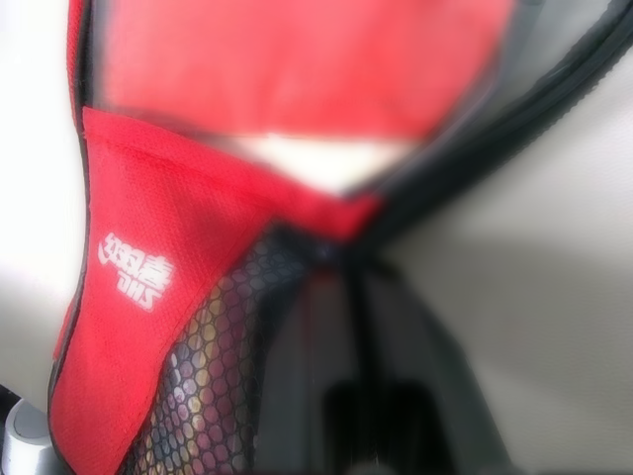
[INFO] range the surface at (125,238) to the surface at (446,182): 0.093 m.
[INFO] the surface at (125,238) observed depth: 0.117 m.
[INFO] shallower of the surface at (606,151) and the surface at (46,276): The surface at (606,151).
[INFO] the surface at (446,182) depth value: 0.077 m.
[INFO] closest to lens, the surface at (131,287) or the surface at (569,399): The surface at (569,399).
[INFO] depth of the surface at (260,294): 0.099 m.
